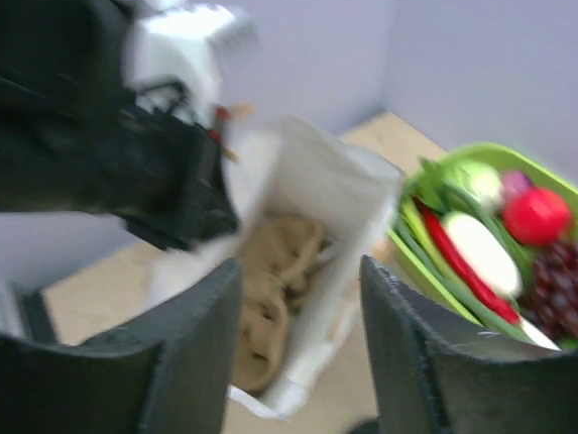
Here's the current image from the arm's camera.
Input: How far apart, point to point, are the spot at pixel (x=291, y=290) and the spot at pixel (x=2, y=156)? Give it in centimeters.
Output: 30.8 cm
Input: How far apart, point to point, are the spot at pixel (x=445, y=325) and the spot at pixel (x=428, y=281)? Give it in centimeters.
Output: 44.0 cm
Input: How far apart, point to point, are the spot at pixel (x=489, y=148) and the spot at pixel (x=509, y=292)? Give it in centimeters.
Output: 25.1 cm
